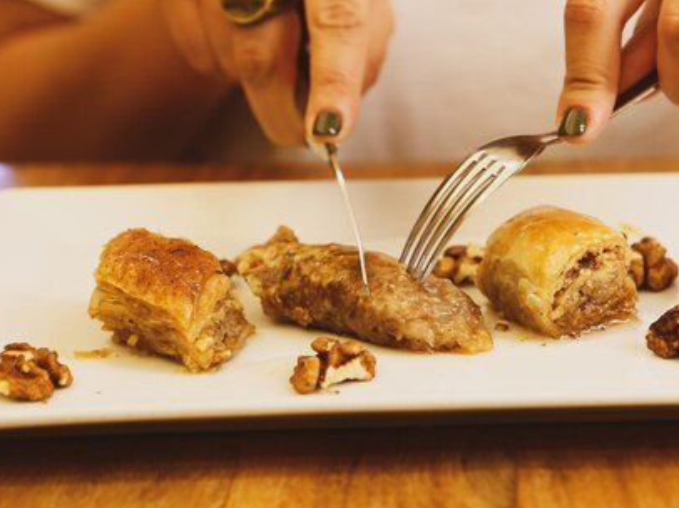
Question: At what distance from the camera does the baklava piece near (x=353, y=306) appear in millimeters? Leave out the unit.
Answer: 546

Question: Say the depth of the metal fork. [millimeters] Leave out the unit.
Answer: 579

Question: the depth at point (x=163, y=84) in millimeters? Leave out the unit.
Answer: 794

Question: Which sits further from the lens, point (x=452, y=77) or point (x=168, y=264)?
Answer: point (x=452, y=77)

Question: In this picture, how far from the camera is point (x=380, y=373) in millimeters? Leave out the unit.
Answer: 524

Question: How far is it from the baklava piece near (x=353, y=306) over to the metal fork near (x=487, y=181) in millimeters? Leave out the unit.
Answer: 64

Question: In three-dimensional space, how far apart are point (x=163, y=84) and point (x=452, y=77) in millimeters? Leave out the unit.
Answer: 125

